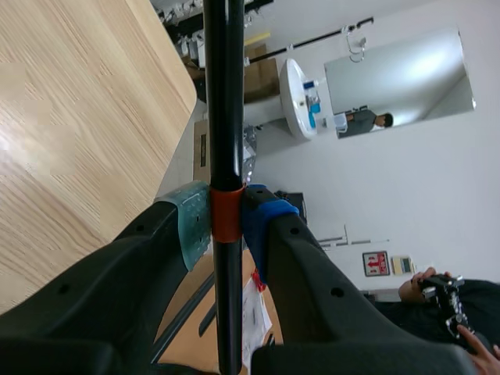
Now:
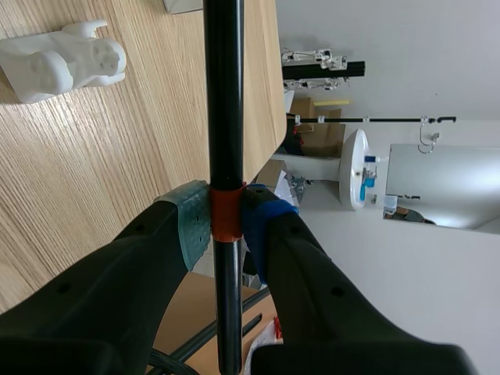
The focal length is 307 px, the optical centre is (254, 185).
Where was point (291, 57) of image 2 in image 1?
[193, 5]
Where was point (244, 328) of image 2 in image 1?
hidden
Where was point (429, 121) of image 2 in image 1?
[349, 29]
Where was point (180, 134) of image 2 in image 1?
[50, 147]
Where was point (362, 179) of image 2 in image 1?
[307, 107]
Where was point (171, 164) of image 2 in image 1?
[53, 183]
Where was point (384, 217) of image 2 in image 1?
[339, 137]
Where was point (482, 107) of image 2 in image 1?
out of view
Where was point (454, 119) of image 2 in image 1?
[371, 19]
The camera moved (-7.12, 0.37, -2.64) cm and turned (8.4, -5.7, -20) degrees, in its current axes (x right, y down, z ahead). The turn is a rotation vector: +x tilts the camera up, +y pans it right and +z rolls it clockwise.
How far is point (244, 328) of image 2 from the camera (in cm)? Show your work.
Same point in image 1: hidden, so can't triangulate
Depth: about 56.3 cm
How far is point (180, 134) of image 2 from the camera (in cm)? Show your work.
Same point in image 1: (50, 147)
Lens distortion: small
Without the rotation = (50, 147) rotated by (-8.4, 5.7, 20) degrees = (110, 135)
Disparity in x = 110 - 180 = -70 px
Pixels from centre = 110 - 254 = -144 px
Depth = (focal length * move right - pixels from centre * move ahead) / disparity = (307 * (-7.12) - (-144) * (-2.64)) / (-70) = (-2185.84 - 380.16) / (-70) = -2566 / (-70) = 36.7 cm
